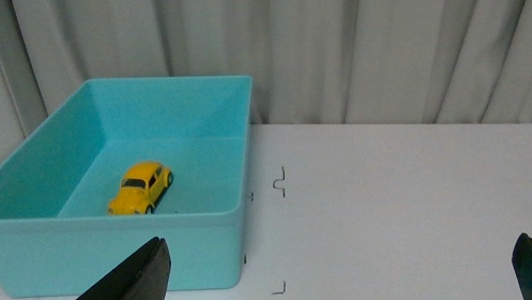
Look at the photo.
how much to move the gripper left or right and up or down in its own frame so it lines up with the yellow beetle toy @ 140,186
Left by 17.9 cm, down by 19.9 cm.
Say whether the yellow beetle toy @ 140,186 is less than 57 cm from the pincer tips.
Yes.
